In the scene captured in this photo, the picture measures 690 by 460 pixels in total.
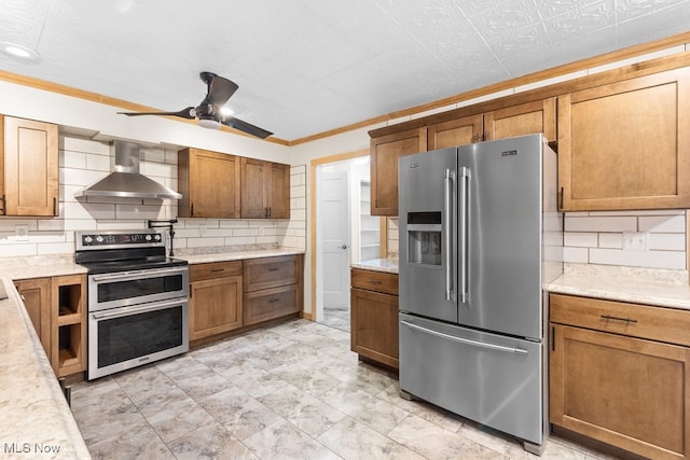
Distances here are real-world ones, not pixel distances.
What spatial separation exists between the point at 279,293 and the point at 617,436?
3.31m

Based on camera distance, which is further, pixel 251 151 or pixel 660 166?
pixel 251 151

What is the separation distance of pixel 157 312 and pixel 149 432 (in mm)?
1196

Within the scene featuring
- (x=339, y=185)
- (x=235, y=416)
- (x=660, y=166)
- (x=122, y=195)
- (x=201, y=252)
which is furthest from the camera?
(x=339, y=185)

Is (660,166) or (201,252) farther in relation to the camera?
(201,252)

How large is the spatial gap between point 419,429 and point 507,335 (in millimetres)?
806

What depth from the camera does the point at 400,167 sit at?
244 centimetres

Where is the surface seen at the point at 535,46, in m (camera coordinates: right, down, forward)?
(1.25, -1.20, 2.18)

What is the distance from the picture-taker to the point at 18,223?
9.15ft

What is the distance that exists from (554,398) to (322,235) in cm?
347

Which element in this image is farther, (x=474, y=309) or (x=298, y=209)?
(x=298, y=209)

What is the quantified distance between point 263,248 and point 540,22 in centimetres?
384

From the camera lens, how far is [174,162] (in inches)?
147

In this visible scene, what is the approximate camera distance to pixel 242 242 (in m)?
4.37

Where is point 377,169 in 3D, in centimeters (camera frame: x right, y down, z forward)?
(31, -56, 309)

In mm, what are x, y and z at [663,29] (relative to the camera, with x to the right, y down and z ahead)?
(1901, -1196, 1979)

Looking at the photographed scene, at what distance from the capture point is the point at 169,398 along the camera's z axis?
2439mm

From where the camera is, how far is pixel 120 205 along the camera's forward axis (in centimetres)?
333

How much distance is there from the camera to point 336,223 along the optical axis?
5.02 m

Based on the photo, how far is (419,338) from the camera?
7.66 ft

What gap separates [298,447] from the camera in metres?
1.92

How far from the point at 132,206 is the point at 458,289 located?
3241 mm

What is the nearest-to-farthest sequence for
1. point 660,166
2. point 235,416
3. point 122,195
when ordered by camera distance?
point 660,166 < point 235,416 < point 122,195
